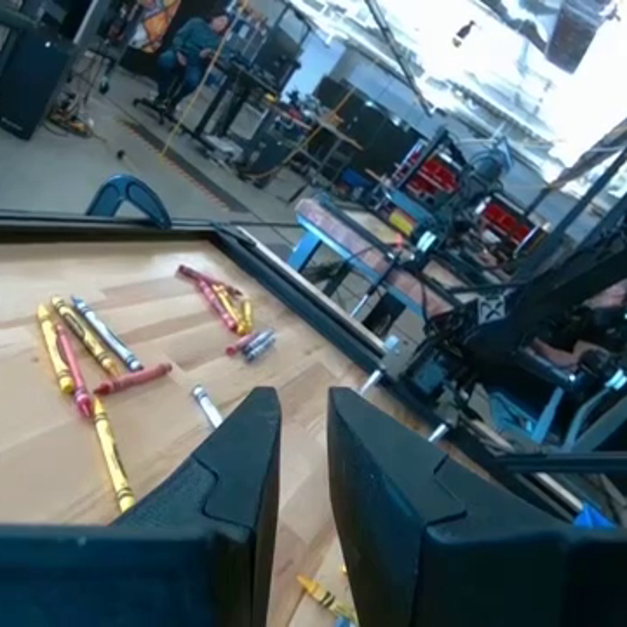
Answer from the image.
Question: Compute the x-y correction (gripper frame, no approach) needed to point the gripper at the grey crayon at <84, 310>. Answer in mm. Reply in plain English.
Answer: To center the grey crayon at <84, 310> on the tool axis, the gripper moves 151 millimetres to the left and 95 millimetres down.

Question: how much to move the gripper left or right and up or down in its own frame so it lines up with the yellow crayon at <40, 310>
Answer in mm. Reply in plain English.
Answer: You'd move 174 millimetres to the left and 85 millimetres down.

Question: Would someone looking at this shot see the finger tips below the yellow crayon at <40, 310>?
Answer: Yes.

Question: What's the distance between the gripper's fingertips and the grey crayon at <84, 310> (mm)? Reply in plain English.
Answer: 380 millimetres from the fingertips.

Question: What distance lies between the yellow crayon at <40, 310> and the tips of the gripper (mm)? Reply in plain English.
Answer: Roughly 361 millimetres.

